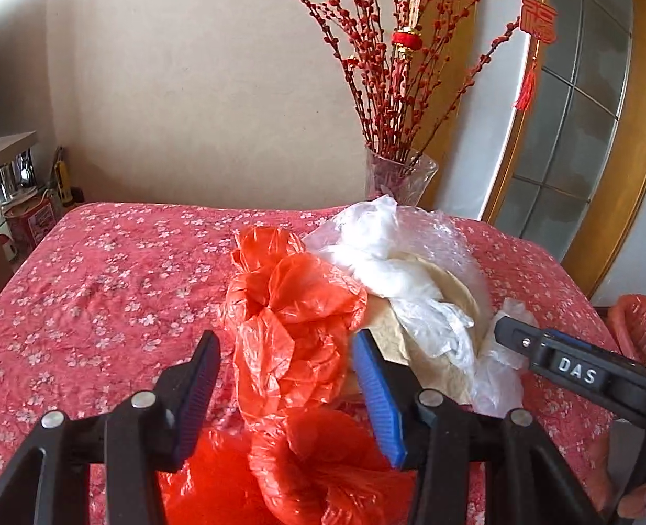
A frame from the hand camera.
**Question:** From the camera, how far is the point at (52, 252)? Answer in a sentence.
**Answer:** The point at (52, 252) sits about 0.242 m away.

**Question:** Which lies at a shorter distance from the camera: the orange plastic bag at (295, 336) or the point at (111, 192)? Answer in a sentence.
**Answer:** The orange plastic bag at (295, 336) is nearer the lens.

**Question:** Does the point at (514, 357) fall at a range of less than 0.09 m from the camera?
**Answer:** No

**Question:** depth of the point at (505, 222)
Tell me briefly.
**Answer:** Estimated at 1.362 m.

